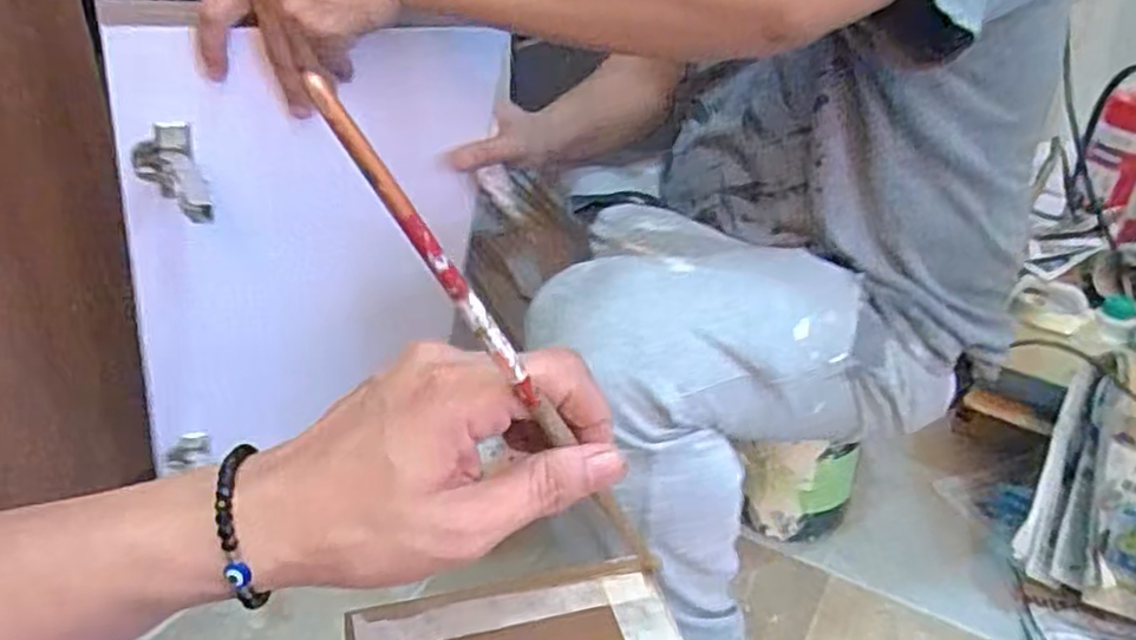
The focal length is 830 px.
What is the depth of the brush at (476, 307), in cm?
30.8
